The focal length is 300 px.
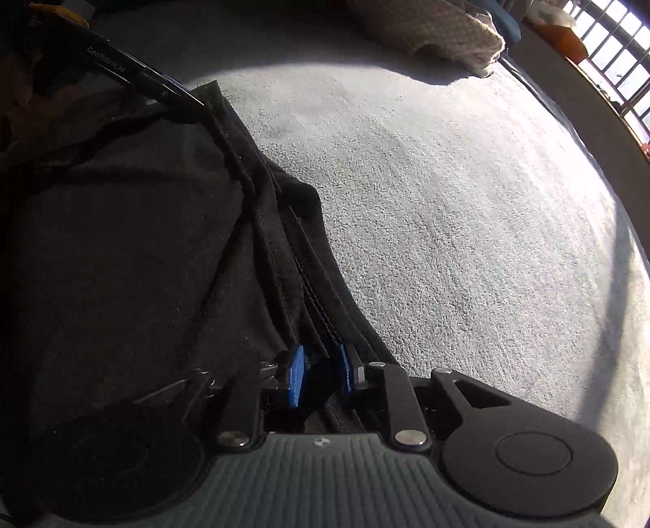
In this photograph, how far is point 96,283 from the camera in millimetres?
139

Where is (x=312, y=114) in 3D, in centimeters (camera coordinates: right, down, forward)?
(-0.9, -14.1, 23.5)

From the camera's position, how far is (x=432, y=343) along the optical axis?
0.589ft

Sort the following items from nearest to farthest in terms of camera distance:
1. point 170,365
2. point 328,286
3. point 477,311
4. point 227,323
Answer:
1. point 170,365
2. point 227,323
3. point 328,286
4. point 477,311

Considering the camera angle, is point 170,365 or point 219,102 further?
point 219,102

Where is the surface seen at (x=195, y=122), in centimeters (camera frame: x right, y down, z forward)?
(-9.7, -11.9, 19.5)

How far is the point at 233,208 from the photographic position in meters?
0.177

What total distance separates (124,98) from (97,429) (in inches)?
10.74

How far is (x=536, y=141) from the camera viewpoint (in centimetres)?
36.5

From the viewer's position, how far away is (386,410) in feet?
0.226

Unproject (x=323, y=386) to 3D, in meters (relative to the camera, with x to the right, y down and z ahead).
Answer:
(0.001, 0.051, 0.138)

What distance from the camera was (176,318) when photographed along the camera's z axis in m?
0.145

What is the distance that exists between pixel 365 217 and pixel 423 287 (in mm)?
61

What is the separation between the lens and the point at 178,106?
18.1 centimetres

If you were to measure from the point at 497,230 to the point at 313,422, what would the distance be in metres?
0.223

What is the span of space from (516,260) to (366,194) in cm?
15.1

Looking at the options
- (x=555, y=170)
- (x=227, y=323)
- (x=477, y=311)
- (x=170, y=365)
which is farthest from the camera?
(x=555, y=170)

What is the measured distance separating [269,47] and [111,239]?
0.283 m

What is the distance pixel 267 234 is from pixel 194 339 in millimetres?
74

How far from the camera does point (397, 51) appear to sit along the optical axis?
0.352m

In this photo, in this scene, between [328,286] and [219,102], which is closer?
[328,286]

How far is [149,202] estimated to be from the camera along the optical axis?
16.4cm

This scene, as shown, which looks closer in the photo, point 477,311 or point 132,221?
point 132,221
